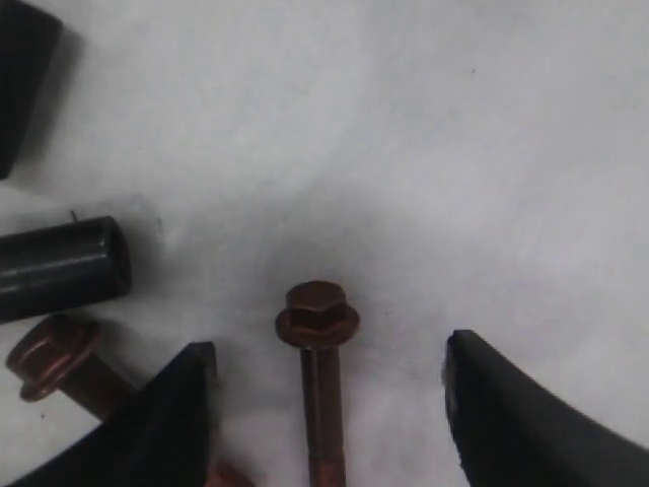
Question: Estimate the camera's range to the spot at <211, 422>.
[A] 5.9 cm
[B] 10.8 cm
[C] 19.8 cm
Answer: B

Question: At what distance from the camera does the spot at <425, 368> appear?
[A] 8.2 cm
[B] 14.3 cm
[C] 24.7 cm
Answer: B

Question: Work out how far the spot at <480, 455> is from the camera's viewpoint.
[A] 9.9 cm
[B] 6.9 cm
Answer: A

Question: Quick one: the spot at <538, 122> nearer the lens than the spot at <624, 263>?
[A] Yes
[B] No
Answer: A

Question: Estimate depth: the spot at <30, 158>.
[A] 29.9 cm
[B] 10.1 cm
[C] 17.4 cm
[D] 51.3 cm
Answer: B

